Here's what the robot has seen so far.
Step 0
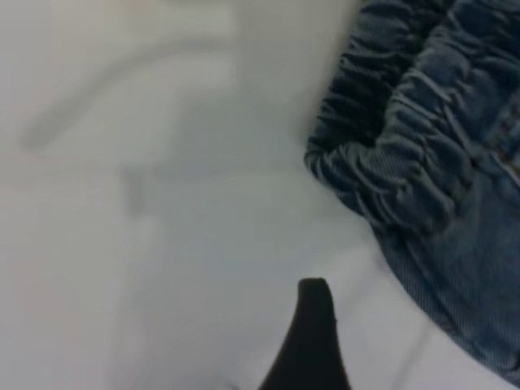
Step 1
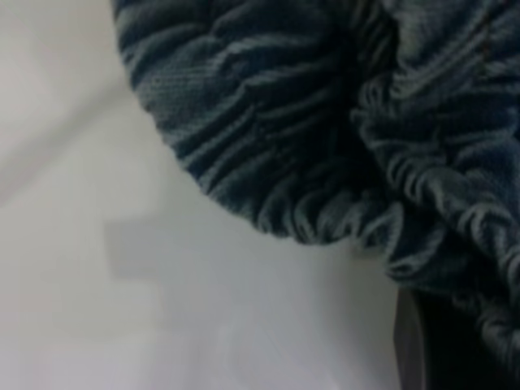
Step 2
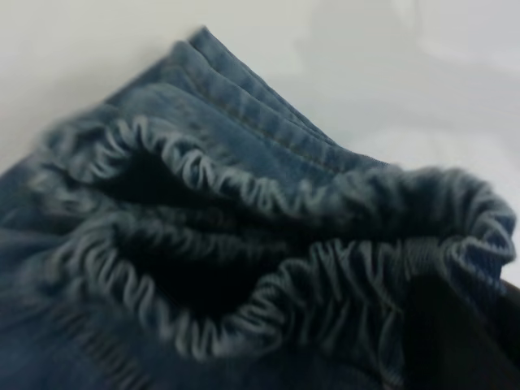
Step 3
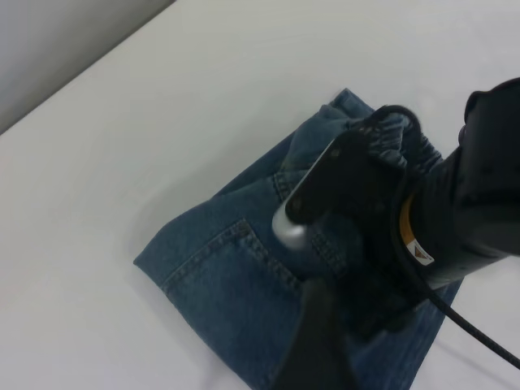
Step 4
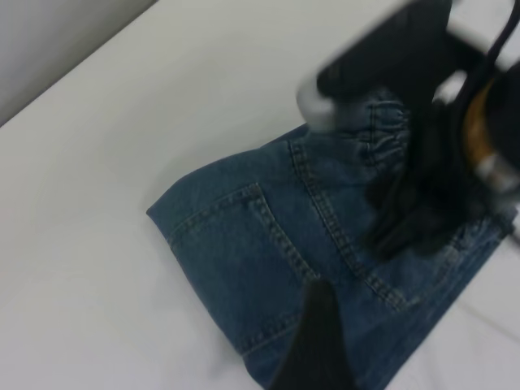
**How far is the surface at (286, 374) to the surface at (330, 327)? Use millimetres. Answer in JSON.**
{"value_mm": 18}

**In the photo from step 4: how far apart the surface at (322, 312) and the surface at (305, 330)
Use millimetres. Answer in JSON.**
{"value_mm": 7}

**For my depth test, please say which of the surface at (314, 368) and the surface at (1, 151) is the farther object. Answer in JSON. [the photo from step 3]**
{"value": "surface at (1, 151)"}

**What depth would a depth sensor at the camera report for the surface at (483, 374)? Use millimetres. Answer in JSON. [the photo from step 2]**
{"value_mm": 85}

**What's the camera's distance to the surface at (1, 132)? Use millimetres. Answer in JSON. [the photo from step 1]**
{"value_mm": 220}

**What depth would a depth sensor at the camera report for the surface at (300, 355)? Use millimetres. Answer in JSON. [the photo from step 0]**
{"value_mm": 94}

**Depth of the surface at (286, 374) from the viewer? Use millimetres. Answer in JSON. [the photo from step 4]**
{"value_mm": 87}

